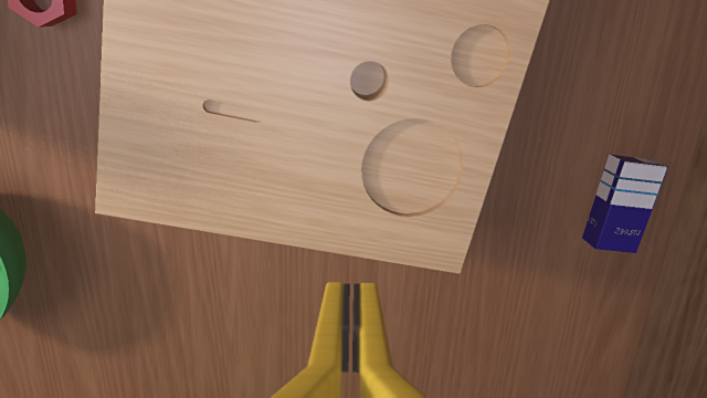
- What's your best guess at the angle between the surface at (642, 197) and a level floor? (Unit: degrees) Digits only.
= 0
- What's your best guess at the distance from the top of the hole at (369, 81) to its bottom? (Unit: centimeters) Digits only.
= 1.7
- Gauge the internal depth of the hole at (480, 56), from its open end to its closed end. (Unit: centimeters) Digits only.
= 0.4
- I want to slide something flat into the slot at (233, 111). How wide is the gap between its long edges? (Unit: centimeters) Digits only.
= 0.6
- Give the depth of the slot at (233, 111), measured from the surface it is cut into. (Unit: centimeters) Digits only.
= 0.3
